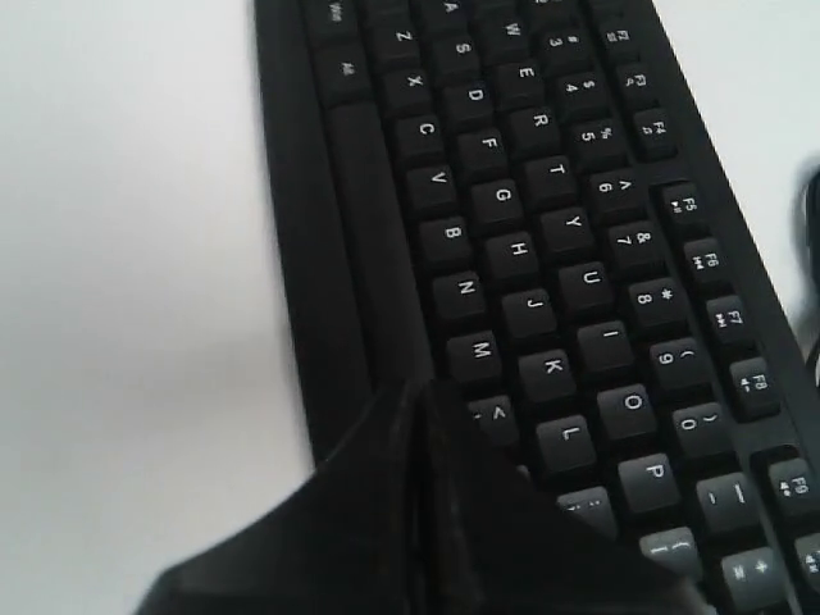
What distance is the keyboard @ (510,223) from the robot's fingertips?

It's 100 millimetres.

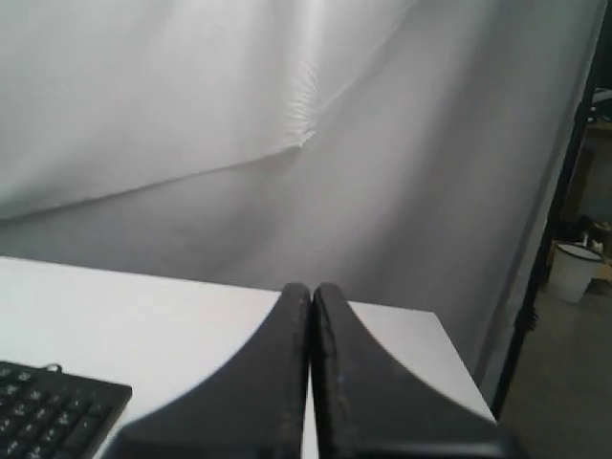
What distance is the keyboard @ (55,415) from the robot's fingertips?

It's 382 millimetres.

